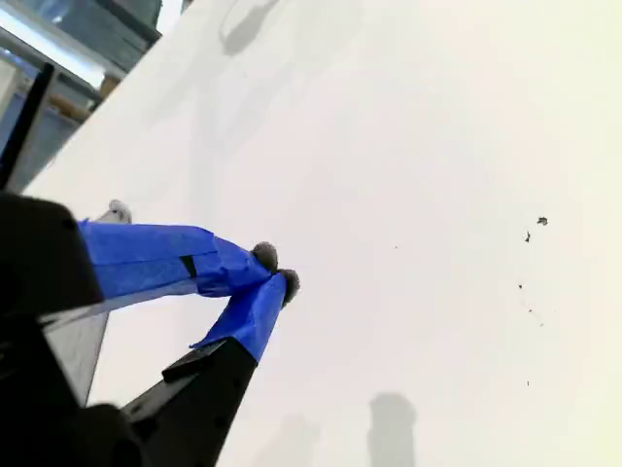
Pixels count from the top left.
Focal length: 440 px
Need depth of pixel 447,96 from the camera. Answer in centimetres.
Pixel 447,96 sits about 24.1 cm away.

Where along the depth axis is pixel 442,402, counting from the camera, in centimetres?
It's 17.7 cm away.

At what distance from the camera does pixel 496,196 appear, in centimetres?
The camera is 20.1 cm from pixel 496,196.

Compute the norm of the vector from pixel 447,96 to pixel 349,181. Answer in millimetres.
approx 71 mm

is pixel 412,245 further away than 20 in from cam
no

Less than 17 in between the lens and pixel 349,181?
yes

